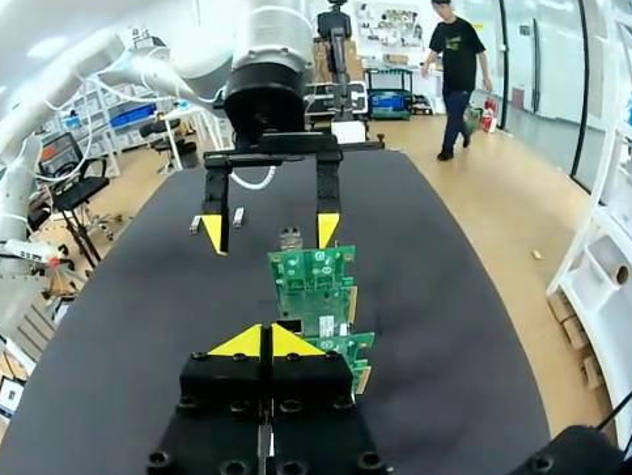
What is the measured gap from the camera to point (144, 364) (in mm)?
268

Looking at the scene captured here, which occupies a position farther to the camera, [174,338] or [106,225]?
[106,225]

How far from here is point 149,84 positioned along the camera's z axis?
1.355 ft

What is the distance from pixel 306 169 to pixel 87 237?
137.1 cm

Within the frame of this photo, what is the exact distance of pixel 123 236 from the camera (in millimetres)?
496

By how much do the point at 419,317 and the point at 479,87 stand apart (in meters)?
4.805

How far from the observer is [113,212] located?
2.214 metres

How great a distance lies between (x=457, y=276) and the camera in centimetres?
35.6

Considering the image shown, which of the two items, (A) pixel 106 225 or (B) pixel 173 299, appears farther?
(A) pixel 106 225

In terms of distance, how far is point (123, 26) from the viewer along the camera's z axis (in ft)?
8.641

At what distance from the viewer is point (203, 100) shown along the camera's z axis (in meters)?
0.366

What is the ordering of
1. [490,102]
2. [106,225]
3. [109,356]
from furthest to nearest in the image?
[490,102] → [106,225] → [109,356]

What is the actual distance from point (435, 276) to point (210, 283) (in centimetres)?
32.4

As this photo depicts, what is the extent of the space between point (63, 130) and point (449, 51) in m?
4.373

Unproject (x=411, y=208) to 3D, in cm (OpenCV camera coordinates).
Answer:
(18.0, -5.2, 49.5)

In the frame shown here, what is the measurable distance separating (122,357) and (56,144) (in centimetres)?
271.2

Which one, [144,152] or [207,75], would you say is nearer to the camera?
[207,75]

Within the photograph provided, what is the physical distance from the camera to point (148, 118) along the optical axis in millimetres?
3504

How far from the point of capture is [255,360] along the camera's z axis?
81 mm

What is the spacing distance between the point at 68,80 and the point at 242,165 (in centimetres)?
56.8

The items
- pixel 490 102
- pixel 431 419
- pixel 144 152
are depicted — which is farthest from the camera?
pixel 144 152

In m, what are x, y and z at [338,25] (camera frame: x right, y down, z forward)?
(0.250, -1.719, 1.773)

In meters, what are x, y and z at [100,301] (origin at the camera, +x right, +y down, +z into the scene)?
(-0.353, 0.113, 0.348)
